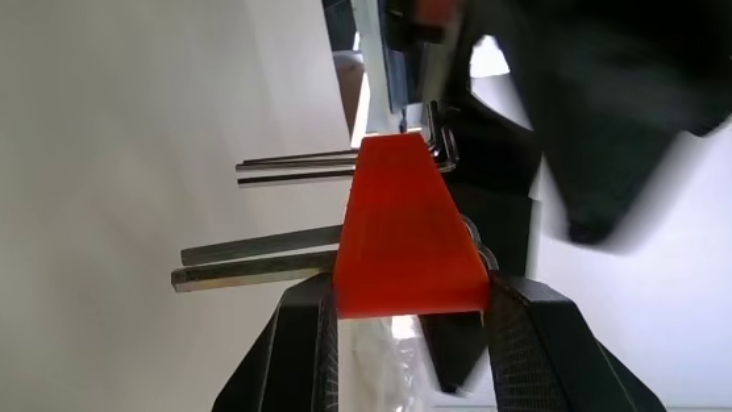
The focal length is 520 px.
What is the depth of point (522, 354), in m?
0.075
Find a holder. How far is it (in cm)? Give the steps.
Position in the image: (407, 238)
Opposite edges: (342, 227), (463, 222)
Size in pixels = √((463 - 342)² + (227 - 222)²) = 121 px
Real size ≈ 2.5 cm
Distance from the camera = focal length · real size / size in pixels = 520 · 2.5 / 121 = 10.7 cm
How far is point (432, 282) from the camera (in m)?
0.093
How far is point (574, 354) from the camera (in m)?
0.067
